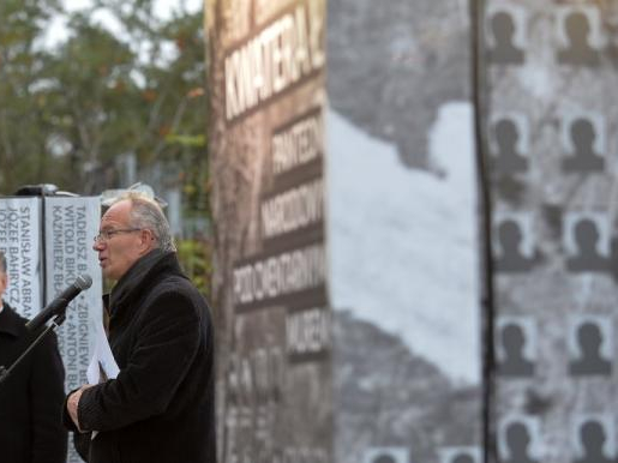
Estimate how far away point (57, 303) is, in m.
10.561
